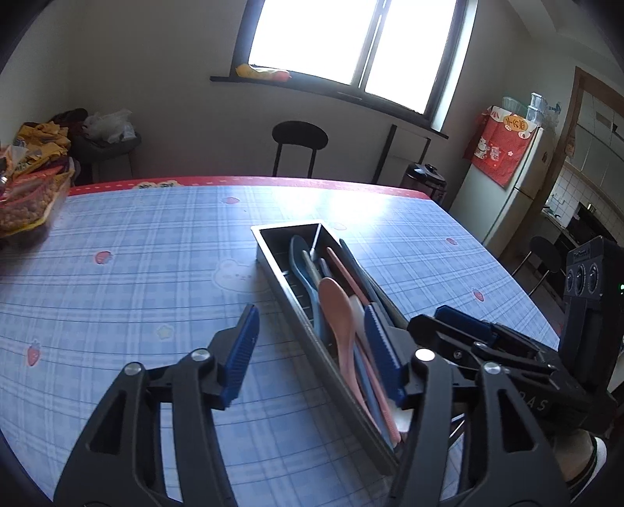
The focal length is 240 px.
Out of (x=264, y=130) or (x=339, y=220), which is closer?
(x=339, y=220)

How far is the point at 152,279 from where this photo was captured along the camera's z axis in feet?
0.718

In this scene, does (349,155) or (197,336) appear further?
(349,155)

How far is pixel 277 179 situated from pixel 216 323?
351 millimetres

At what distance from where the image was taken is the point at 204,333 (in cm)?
19.3

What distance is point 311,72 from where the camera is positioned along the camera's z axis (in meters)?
1.031

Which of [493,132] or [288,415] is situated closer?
[288,415]

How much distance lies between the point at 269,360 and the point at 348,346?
2.71 inches

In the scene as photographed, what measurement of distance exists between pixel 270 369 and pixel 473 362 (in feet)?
0.510

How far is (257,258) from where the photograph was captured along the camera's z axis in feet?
0.915

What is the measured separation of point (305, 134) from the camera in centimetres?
95.0

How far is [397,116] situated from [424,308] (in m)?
1.338

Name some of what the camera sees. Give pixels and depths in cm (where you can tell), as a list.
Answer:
- pink spoon (335, 304): 20.0 cm
- fridge (519, 183)
- tray (289, 226): 28.2 cm
- black chair (300, 134): 94.8 cm

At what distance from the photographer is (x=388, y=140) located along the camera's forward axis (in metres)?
1.312

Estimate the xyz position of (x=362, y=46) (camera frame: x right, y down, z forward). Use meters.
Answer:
(0.286, -1.161, 0.981)

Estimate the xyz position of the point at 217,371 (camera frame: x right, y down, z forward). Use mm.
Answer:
(-33, 42, 71)

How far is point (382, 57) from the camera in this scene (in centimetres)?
105.7

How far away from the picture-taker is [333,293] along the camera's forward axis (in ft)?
0.661
